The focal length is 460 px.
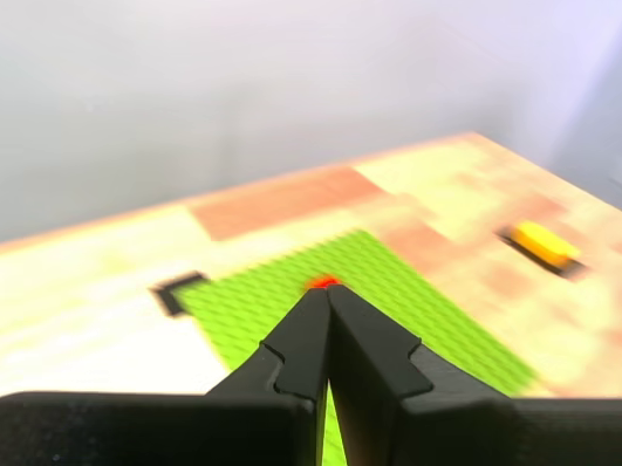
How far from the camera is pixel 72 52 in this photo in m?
0.834

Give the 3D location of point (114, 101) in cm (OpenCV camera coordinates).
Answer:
(-41.7, -27.9, 94.2)

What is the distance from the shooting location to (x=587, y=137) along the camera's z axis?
97.12 inches

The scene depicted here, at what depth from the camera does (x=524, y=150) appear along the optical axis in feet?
7.616

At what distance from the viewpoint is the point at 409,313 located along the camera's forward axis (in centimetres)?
48.4

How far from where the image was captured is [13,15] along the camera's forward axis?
74.2 centimetres

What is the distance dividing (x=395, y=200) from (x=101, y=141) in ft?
2.198

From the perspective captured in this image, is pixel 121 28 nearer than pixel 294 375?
No

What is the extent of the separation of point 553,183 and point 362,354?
33.88 inches

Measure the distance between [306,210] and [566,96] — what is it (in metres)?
2.160

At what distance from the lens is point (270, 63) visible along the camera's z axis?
114.0cm

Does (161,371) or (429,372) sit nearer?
(429,372)

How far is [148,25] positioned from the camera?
0.898 meters

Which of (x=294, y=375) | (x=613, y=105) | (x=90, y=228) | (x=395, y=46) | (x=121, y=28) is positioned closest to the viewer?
(x=294, y=375)

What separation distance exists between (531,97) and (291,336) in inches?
89.83

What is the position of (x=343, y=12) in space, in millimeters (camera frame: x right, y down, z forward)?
(85, -574, 1187)

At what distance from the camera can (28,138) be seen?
87.0cm

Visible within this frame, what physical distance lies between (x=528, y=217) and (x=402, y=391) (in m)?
0.718

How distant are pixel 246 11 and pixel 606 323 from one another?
2.969ft

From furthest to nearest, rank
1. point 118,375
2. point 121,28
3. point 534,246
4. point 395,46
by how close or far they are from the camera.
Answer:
point 395,46, point 121,28, point 534,246, point 118,375

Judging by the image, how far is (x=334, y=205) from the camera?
62.6 centimetres

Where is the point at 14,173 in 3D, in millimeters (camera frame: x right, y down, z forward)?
(-601, -120, 890)

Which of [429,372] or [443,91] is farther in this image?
[443,91]
